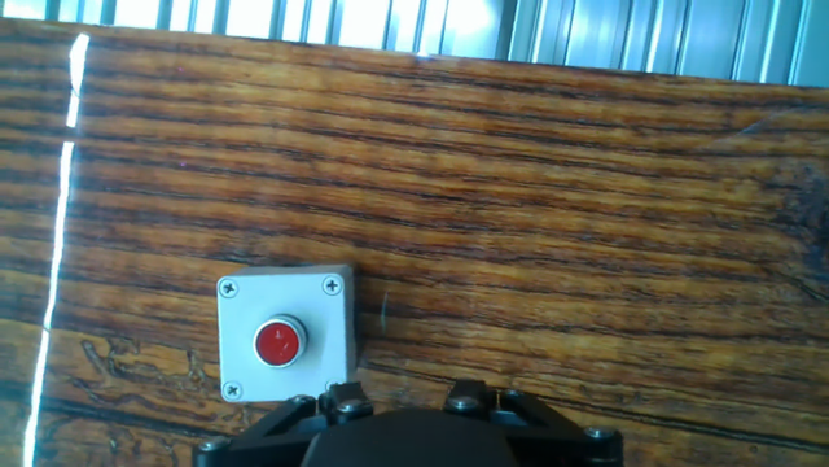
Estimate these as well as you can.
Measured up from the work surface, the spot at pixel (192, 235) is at 0.0 cm.
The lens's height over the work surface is 40.5 cm.
